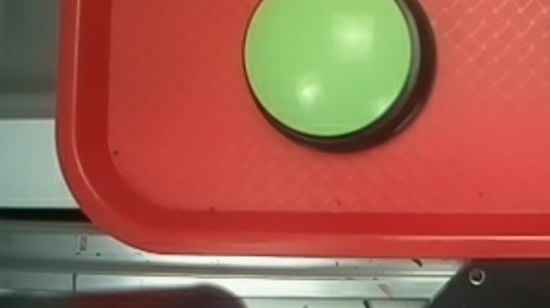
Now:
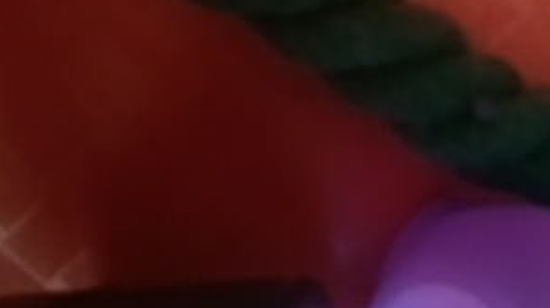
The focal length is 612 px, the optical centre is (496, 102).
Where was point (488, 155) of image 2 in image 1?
out of view
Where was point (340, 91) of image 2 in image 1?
out of view
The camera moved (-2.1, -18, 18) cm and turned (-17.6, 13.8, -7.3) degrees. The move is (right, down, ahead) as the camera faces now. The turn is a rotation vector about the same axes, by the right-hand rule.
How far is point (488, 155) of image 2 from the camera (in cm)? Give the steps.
Match in image 1: out of view, so can't triangulate
Depth by eye ≈ 5.6 cm
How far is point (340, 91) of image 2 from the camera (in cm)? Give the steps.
Match in image 1: out of view, so can't triangulate
Depth by eye ≈ 5.5 cm
